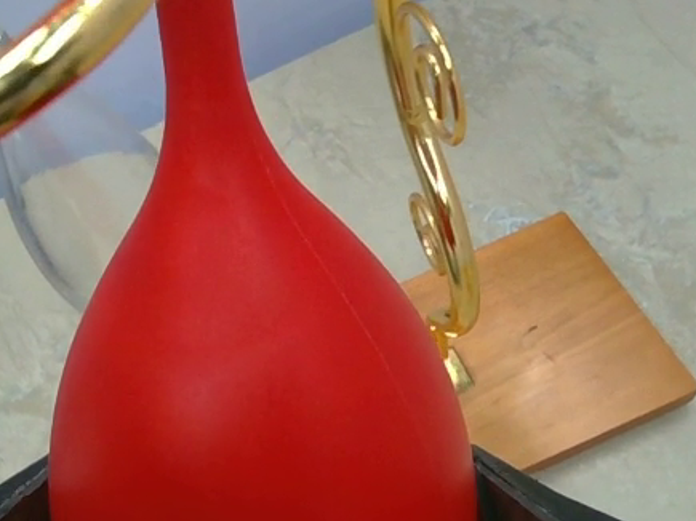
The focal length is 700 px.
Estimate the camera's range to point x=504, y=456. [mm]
336
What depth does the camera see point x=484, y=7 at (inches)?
21.1
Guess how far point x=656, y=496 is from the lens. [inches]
13.2
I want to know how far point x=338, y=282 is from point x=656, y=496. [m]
0.304
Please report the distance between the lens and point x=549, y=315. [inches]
14.7
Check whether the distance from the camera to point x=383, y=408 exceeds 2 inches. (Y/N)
Y
